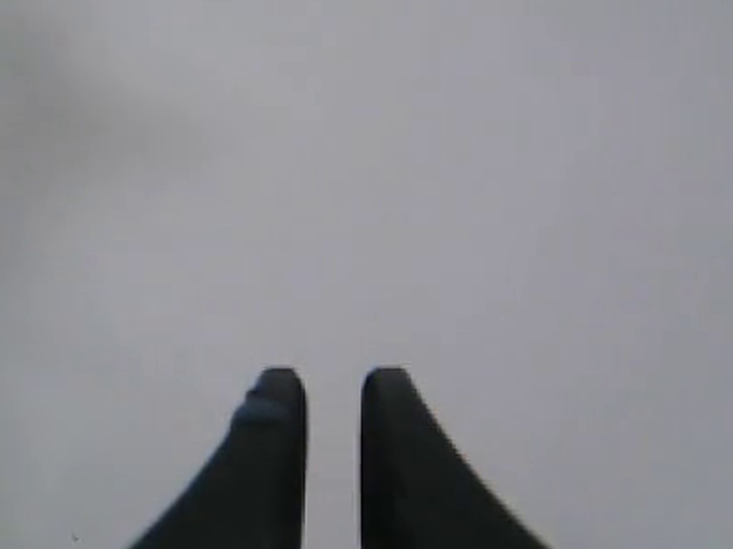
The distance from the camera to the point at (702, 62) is 46.5 centimetres.
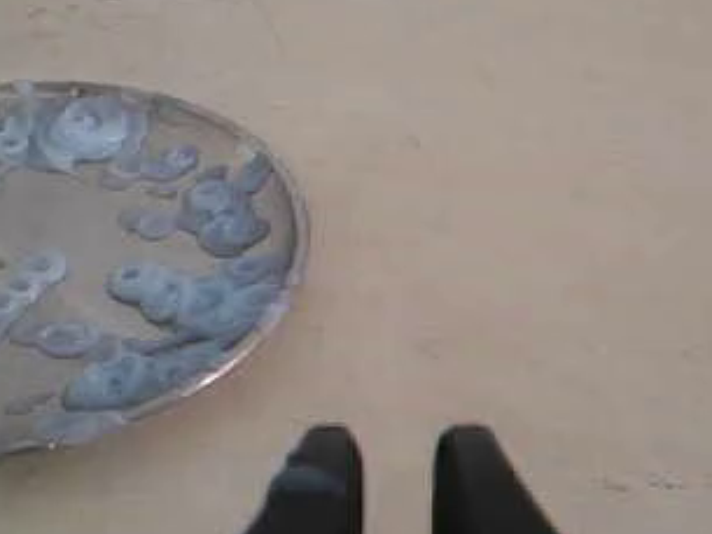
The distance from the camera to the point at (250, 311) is 37.4 centimetres.
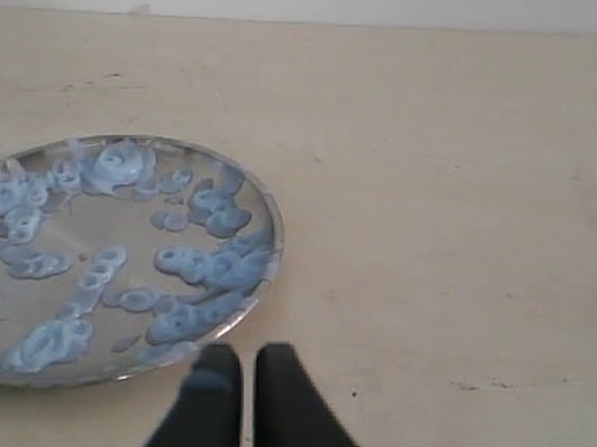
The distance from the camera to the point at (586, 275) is 39.7 centimetres.
